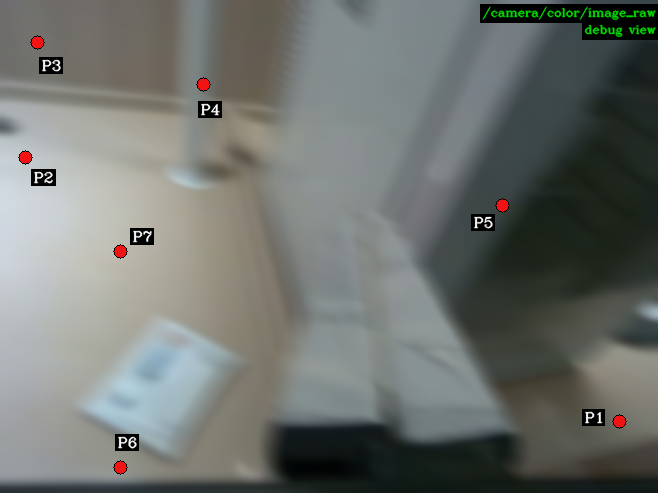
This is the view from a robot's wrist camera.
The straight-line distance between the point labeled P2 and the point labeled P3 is 7.7 inches.
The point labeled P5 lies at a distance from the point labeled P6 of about 14.8 inches.
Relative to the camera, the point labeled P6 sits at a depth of 15.1 inches.
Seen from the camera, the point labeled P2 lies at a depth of 24.7 inches.
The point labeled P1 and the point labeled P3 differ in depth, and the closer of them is the point labeled P1.
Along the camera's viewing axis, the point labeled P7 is 21.7 inches out.
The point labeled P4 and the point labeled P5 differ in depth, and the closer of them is the point labeled P5.
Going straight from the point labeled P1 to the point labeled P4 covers 26.8 inches.
